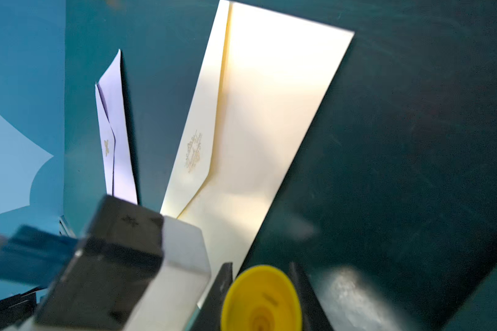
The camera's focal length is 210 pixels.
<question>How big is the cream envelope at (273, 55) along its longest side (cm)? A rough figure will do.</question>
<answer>19cm</answer>
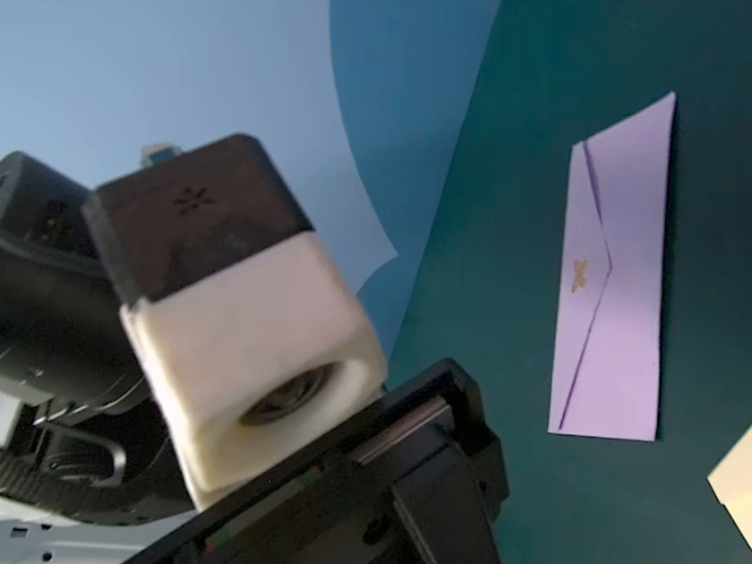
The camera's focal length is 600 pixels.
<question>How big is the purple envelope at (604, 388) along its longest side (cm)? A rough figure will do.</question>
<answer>22cm</answer>
